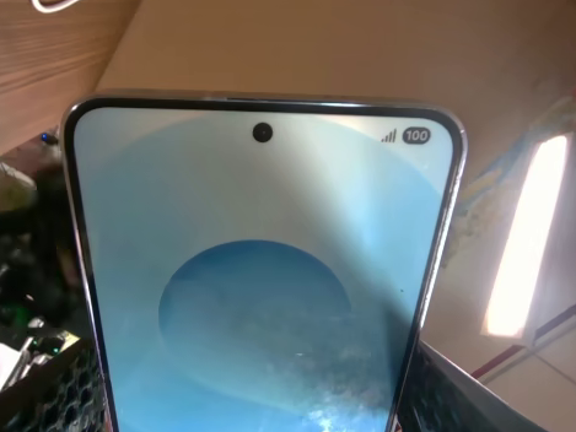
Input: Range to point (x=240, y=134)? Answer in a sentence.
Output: It's about 0.069 m away.
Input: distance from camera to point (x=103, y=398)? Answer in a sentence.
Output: It's roughly 0.088 m from the lens.
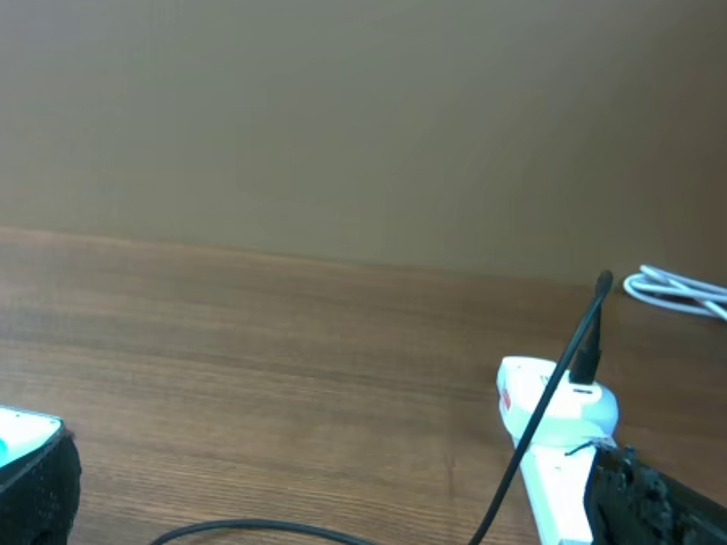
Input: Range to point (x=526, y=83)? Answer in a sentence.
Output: It's about 0.559 m away.
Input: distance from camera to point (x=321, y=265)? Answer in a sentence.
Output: It's roughly 0.621 m from the lens.
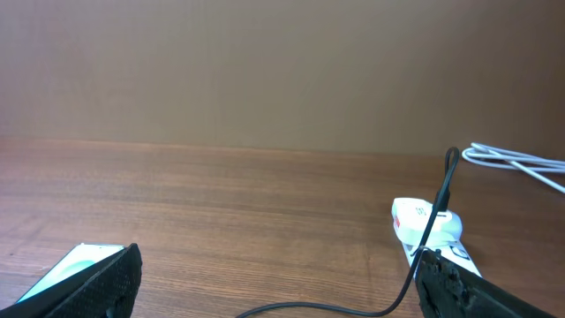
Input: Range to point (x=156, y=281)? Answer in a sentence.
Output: It's about 0.316 m away.
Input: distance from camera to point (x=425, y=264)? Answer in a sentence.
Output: It's roughly 0.090 m from the lens.
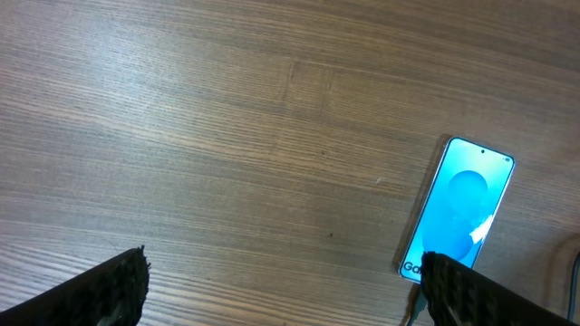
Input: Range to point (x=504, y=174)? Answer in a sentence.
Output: It's about 0.279 m away.
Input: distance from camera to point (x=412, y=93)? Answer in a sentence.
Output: It's roughly 0.278 m from the lens.
